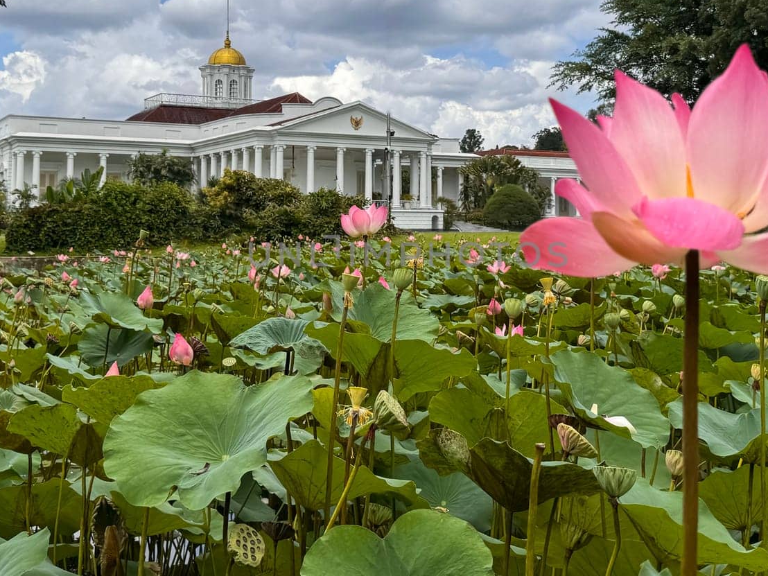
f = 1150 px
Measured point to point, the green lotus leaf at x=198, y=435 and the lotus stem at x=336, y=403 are 0.30 m apart.
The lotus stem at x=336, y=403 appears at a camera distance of 2.00 m.
